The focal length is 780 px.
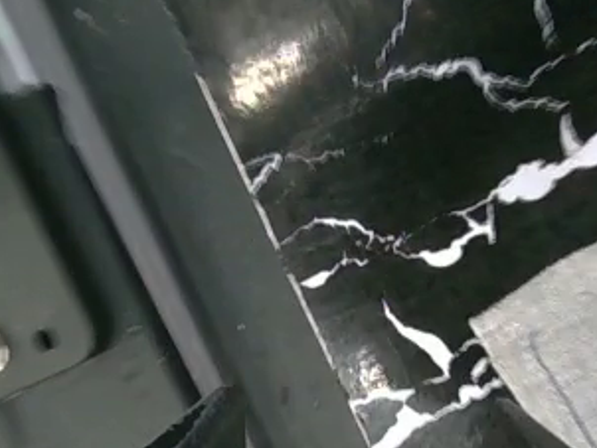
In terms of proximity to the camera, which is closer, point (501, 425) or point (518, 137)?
point (501, 425)

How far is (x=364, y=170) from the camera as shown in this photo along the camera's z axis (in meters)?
0.190

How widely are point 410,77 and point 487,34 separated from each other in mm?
20

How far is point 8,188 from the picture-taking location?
8.47 inches

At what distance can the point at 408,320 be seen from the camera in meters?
0.191

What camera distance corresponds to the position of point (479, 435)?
0.188 metres

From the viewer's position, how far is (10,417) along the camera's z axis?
23.0 centimetres

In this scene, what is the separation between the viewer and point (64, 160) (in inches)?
8.63

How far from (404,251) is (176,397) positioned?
0.256 ft

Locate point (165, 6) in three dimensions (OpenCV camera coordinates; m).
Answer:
(-0.033, -0.053, 0.203)

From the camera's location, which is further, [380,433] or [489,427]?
[380,433]

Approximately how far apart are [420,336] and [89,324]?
0.296 feet

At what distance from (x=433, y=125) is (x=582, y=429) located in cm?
8.2

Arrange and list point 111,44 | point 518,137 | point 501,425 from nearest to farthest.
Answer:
point 501,425, point 518,137, point 111,44

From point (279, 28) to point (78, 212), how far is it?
76 mm

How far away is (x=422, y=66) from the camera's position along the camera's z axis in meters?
0.183

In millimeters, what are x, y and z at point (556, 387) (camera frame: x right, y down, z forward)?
(62, 40, 180)

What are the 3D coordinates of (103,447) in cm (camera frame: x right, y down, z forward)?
(-5.6, 6.5, 22.3)

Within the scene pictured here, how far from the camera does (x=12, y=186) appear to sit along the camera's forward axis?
0.704 feet

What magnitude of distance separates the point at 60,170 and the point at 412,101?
3.89 inches

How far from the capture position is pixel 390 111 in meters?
0.186

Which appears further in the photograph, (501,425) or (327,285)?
(327,285)

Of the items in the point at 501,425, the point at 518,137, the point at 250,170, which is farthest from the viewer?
the point at 250,170
